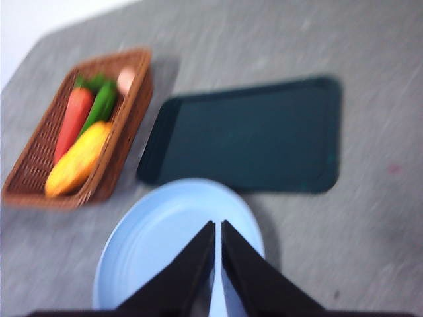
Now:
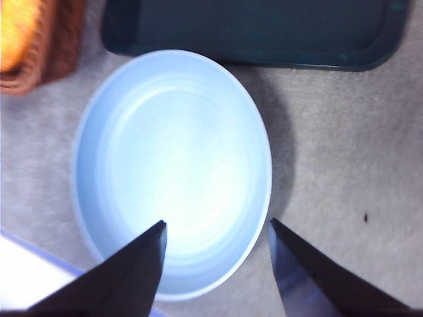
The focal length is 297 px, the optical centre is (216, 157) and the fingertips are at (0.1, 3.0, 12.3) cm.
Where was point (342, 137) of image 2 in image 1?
[311, 236]
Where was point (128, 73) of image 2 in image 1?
[157, 195]
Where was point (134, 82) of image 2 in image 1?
[159, 201]
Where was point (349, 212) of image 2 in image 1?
[324, 291]
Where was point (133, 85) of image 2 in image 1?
[158, 203]
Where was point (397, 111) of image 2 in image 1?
[343, 217]
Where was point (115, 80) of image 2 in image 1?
[147, 200]
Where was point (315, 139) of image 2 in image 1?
[293, 239]
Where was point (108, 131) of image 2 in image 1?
[131, 241]
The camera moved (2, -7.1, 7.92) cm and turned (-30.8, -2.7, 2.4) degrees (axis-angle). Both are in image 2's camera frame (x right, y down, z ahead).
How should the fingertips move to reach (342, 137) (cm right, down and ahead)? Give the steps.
Same point in image 1: (311, 236)
Lens distortion: small
With the camera's turn undone = (311, 236) rotated by (30.8, 2.7, -2.4) degrees = (328, 68)
Disparity in y = 68 - 137 = -69 px
Pixels from centre = 68 - 157 = -89 px
Depth = (focal length * move down - pixels from centre * move ahead) / disparity = (297 * (-7.1) - (-89) * 7.92) / (-69) = (-2108.7 - (-704.88)) / (-69) = -1403.82 / (-69) = 20.3 cm
Right of the camera = (x - centre x) * depth / focal length = (342 - 216) * 20.3 / 297 = 8.6 cm
Down from the camera = (y - centre y) * depth / focal length = (137 - 157) * 20.3 / 297 = -1.4 cm
Offset = (right, down, depth) - fingertips = (8.6, -1.4, 20.3) - (0.1, 3.0, 12.3) = (8.5, -4.4, 8.0) cm
Would the fingertips close on that exact spot? no
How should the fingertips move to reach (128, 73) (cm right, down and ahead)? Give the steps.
Same point in image 1: (157, 195)
Lens distortion: small
With the camera's turn undone = (157, 195) rotated by (30.8, 2.7, -2.4) degrees = (166, 31)
Disparity in y = 31 - 73 = -42 px
Pixels from centre = 31 - 157 = -126 px
Depth = (focal length * move down - pixels from centre * move ahead) / disparity = (297 * (-7.1) - (-126) * 7.92) / (-42) = (-2108.7 - (-997.92)) / (-42) = -1110.78 / (-42) = 26.4 cm
Right of the camera = (x - centre x) * depth / focal length = (128 - 216) * 26.4 / 297 = -7.8 cm
Down from the camera = (y - centre y) * depth / focal length = (73 - 157) * 26.4 / 297 = -7.5 cm
Offset = (right, down, depth) - fingertips = (-7.8, -7.5, 26.4) - (0.1, 3.0, 12.3) = (-7.9, -10.5, 14.1) cm
Would the fingertips close on that exact spot? no
